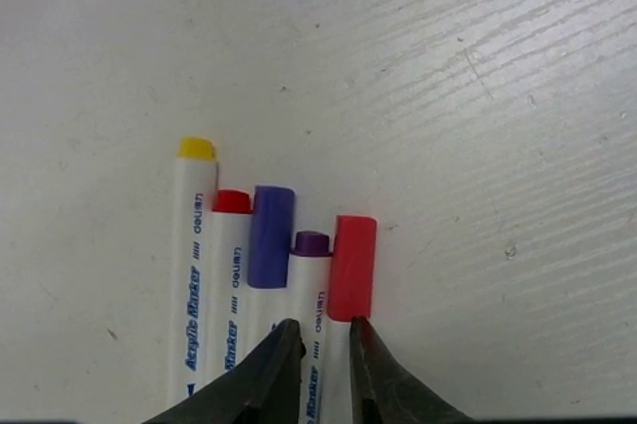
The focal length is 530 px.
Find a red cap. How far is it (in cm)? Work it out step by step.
Pixel: (352, 264)
Edges: (348, 320), (356, 217)
Size in pixels = √((356 − 348)² + (320 − 217)²) = 103 px
Physical size ≈ 3.0 cm
Distance from the camera = focal length × physical size / size in pixels = 530 × 3.0 / 103 = 15.4 cm
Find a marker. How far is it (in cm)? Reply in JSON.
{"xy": [230, 210], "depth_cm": 15.9}
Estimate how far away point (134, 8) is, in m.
0.169
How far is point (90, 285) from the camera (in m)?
0.180
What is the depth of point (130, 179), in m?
0.174
